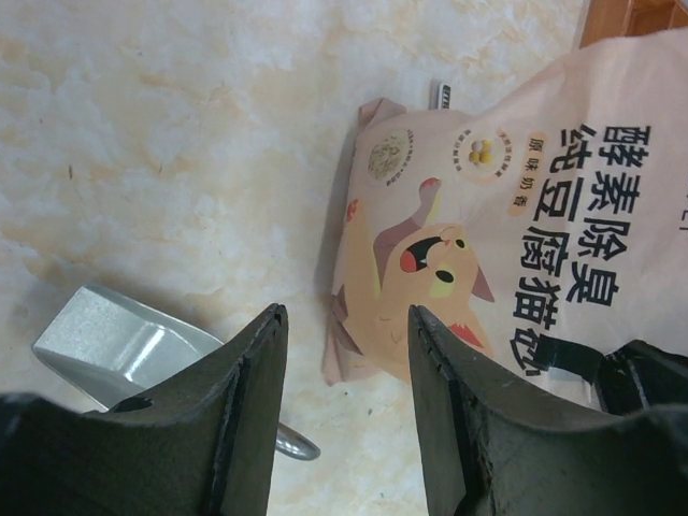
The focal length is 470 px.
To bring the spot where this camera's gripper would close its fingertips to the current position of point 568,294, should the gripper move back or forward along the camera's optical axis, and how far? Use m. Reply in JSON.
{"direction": "forward", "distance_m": 0.103}

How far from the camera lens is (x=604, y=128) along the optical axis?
24.1 centimetres

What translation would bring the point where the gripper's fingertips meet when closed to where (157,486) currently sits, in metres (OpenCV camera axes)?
(-0.023, 0.007, -0.096)

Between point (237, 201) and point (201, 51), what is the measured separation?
0.363 feet

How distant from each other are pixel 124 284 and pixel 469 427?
0.311m

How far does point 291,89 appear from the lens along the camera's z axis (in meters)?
0.371

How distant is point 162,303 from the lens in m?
0.346

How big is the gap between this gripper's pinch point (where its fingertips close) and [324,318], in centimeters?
27.4

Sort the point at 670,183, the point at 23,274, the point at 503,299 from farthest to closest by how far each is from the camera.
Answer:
the point at 23,274 > the point at 503,299 > the point at 670,183

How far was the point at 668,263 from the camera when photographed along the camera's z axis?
0.225 m

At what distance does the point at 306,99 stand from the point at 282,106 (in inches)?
0.90

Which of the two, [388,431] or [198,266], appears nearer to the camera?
[198,266]

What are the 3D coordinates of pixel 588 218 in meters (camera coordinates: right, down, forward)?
(0.130, -0.021, 0.245)

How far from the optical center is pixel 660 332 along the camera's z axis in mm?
230

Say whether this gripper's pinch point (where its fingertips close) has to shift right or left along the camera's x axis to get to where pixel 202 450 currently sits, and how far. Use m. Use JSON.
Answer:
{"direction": "left", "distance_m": 0.019}

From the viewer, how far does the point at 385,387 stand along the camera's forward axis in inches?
18.48

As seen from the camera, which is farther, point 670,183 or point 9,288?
point 9,288

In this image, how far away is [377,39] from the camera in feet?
1.326

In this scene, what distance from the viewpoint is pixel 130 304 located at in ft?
1.091

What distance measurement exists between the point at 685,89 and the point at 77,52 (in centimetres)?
34.8

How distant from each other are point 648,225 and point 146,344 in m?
0.330

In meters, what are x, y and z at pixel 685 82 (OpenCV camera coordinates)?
(0.167, -0.086, 0.224)

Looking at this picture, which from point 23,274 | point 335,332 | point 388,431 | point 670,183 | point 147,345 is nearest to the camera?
point 670,183

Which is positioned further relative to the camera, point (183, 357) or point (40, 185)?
point (183, 357)

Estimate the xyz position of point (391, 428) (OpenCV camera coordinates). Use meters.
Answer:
(0.050, 0.177, 0.482)

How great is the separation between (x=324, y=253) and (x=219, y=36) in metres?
0.188

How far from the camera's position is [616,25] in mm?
510
